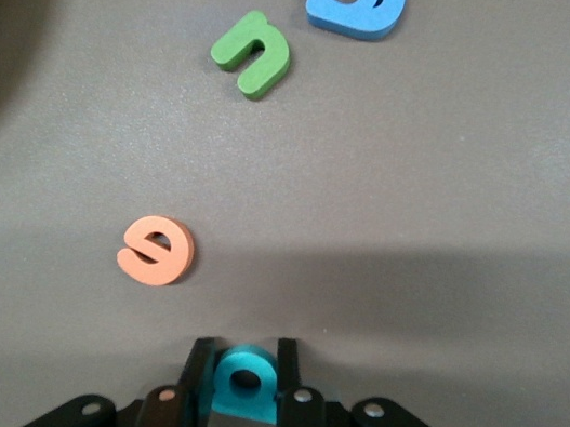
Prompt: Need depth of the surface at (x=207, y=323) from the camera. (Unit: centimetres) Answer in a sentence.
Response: The estimated depth of the surface at (x=207, y=323) from the camera is 15.9 cm.

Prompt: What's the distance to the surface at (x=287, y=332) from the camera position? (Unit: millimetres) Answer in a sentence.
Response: The distance between the lens and the surface at (x=287, y=332) is 158 mm.

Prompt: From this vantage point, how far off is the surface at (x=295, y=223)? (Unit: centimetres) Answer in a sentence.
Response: Looking through the camera, the surface at (x=295, y=223) is about 15.8 cm away.

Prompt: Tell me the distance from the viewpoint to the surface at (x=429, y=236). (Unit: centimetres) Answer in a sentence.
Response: In camera coordinates, the surface at (x=429, y=236) has a depth of 15.7 cm.

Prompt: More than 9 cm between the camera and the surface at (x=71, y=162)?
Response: Yes.

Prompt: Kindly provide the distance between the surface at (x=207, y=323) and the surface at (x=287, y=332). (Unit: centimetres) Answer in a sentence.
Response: Going straight from the surface at (x=207, y=323) to the surface at (x=287, y=332) covers 3.1 cm.

